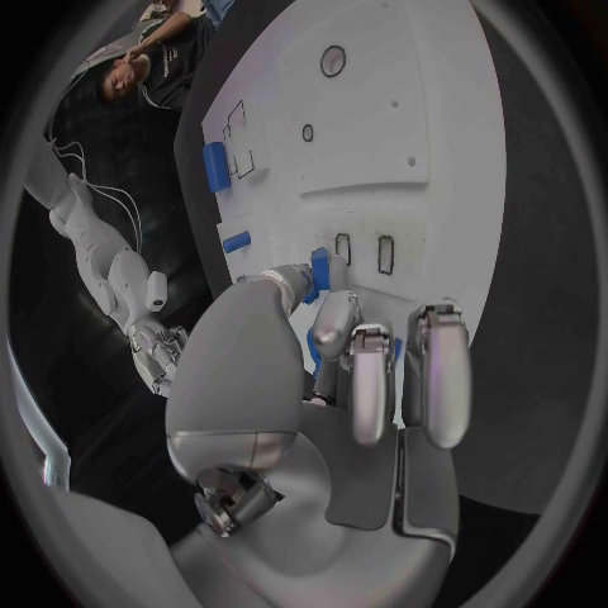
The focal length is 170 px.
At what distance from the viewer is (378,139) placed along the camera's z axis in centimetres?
8.5

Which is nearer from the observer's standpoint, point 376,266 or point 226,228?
point 376,266

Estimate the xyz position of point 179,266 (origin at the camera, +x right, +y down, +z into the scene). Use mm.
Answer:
(-699, -169, 780)

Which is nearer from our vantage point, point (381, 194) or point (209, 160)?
point (381, 194)

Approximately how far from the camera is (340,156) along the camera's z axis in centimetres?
10.7

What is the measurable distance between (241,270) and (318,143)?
0.716 ft

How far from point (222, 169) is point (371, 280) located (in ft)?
0.757

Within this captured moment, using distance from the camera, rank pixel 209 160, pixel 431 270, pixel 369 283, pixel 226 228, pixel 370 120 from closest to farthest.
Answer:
pixel 370 120 → pixel 431 270 → pixel 369 283 → pixel 209 160 → pixel 226 228

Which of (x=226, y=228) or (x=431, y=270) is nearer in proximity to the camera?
(x=431, y=270)

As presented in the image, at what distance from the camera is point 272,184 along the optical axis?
0.170m

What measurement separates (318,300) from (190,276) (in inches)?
35.84

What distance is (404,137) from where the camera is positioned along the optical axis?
0.245ft

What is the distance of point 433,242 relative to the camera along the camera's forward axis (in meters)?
0.095

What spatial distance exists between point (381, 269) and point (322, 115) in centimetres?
10.6

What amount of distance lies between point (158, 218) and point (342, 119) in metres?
0.933

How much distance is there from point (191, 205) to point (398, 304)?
1.764 feet

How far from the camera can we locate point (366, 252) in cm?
12.7

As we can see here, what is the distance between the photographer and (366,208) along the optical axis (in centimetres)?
11.6

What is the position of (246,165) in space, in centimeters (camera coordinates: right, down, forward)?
(-6.6, -12.1, 15.6)

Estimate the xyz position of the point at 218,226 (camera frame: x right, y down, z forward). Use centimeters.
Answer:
(-16.4, -11.7, 28.1)

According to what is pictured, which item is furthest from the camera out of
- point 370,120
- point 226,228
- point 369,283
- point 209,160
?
point 226,228

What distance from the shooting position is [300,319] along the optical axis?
0.788 feet

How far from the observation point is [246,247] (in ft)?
0.796
